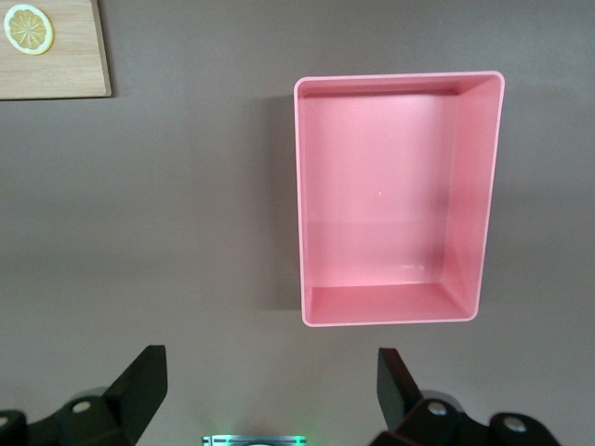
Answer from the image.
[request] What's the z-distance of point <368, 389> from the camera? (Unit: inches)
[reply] Depth: 25.3 in.
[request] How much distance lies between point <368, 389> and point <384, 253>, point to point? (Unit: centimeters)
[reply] It comes to 26.3 cm.
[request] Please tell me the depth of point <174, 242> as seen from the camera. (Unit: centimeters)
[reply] The camera is 56.3 cm from point <174, 242>.
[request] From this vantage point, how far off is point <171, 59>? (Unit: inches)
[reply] Maybe 19.2 in.
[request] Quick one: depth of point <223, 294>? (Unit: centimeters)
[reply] Looks like 58.9 cm.
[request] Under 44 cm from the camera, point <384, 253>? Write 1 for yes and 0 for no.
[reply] 0
